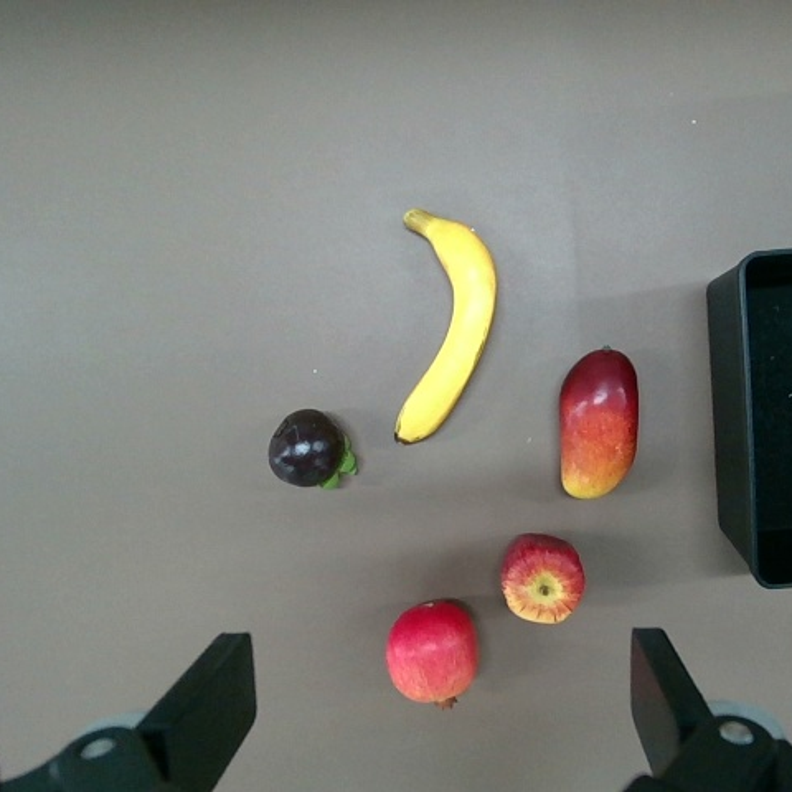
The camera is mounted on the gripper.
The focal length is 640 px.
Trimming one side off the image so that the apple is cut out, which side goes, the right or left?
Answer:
right
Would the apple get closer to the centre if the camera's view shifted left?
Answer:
no
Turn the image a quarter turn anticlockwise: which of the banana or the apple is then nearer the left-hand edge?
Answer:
the banana
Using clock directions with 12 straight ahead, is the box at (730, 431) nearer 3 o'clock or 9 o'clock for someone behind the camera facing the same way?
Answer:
3 o'clock
